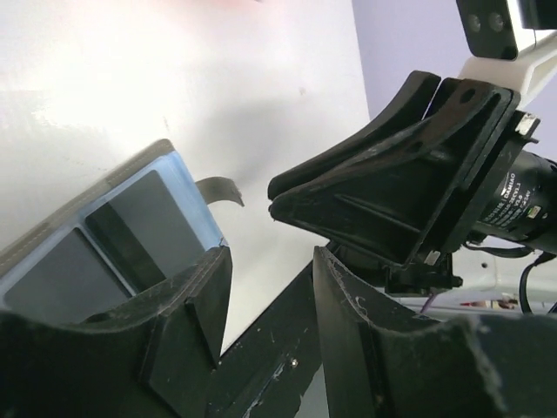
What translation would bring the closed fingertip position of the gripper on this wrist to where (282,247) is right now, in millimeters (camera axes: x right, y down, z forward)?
(5, 23, 226)

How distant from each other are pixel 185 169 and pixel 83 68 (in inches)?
3.46

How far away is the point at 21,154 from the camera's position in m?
0.17

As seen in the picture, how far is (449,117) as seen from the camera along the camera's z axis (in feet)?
0.53

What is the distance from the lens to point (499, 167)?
16.6 centimetres

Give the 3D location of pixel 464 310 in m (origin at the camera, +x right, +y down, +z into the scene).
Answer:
(0.365, 0.197, 0.677)

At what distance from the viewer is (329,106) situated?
507 mm

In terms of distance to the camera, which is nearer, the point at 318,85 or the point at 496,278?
the point at 496,278

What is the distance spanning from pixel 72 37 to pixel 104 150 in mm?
64

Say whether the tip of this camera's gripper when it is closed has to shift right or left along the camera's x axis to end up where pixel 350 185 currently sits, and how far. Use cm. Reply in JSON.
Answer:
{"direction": "right", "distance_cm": 4.0}

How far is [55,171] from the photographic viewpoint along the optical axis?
181mm

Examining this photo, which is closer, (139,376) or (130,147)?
(139,376)

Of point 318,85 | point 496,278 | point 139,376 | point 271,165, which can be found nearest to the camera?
point 139,376

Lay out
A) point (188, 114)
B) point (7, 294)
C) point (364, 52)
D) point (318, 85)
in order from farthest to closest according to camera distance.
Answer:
point (364, 52), point (318, 85), point (188, 114), point (7, 294)

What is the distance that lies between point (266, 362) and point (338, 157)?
23.0cm

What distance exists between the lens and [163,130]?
0.24 m

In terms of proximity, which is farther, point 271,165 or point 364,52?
point 364,52

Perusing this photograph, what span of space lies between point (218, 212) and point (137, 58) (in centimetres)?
12.8

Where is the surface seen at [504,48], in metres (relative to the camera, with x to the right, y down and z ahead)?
(0.115, -0.085, 0.174)

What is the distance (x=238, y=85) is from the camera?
32.1 cm

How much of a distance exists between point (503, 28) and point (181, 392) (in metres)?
0.21

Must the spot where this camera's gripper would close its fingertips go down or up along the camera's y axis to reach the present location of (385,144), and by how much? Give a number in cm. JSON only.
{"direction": "up", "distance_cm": 5.2}

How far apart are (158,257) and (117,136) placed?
0.08m

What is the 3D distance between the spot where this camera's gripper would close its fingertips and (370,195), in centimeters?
6.6

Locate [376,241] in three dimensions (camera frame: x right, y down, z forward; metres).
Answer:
(0.053, 0.016, 0.190)

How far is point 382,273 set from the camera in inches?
17.88

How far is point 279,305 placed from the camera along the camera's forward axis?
0.36 metres
